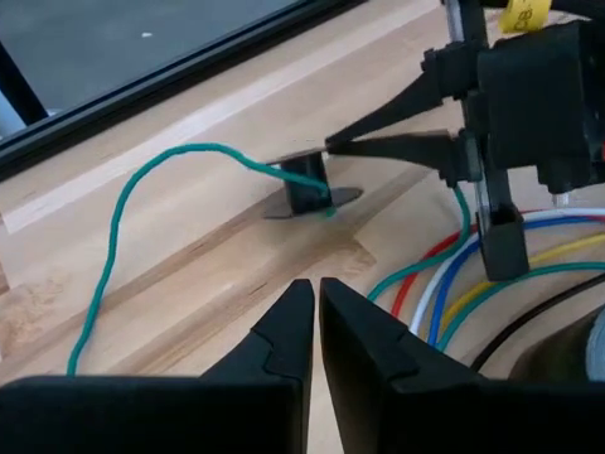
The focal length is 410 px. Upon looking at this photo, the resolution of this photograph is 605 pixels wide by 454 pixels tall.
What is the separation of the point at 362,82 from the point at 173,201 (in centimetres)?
19.6

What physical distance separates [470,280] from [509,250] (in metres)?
0.05

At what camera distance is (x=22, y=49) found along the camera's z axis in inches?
67.06

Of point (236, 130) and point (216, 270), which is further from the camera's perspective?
point (236, 130)

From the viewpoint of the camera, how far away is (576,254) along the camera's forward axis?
276mm

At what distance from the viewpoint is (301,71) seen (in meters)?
0.37

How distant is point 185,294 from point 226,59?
23.1 centimetres

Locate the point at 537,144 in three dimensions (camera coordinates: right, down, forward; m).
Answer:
(0.101, -0.036, 0.185)

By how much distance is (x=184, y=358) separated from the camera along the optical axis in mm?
234

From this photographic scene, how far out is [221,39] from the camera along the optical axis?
0.37m

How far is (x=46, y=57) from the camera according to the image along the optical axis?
1.67 metres

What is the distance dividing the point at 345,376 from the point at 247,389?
1.87 inches

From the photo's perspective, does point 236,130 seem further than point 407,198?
Yes

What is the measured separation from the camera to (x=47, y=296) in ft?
0.83

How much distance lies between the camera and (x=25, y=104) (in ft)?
4.04

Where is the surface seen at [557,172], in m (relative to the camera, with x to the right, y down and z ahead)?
(0.110, -0.024, 0.185)

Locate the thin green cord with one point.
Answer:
(122, 201)

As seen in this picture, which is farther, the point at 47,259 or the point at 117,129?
the point at 117,129
